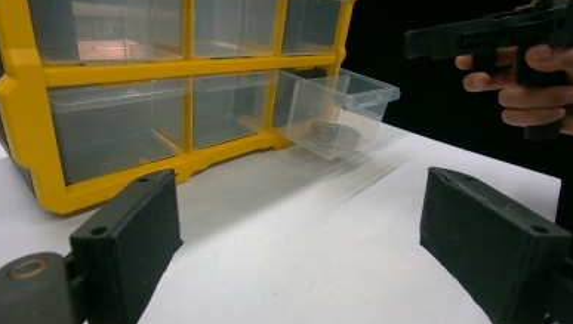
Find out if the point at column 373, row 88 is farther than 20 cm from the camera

yes

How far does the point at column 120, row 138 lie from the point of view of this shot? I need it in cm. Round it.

approx. 28 cm

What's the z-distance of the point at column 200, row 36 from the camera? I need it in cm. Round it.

approx. 30 cm

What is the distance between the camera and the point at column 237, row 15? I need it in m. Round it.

approx. 0.32 m

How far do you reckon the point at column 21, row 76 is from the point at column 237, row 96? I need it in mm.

approx. 202 mm

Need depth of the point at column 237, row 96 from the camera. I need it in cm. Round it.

approx. 36 cm

